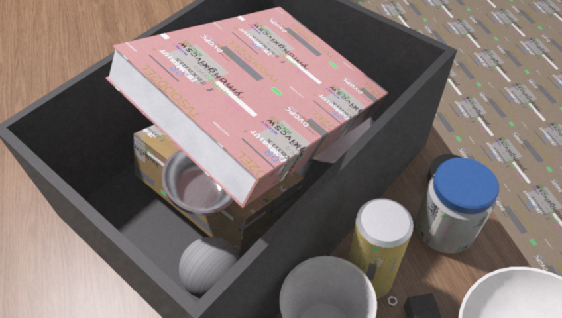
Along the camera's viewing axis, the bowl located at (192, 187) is 20 inches out.
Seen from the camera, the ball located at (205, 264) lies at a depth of 19 inches.
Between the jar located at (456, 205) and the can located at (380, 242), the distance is 4 inches.
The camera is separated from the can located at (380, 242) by 17 inches.
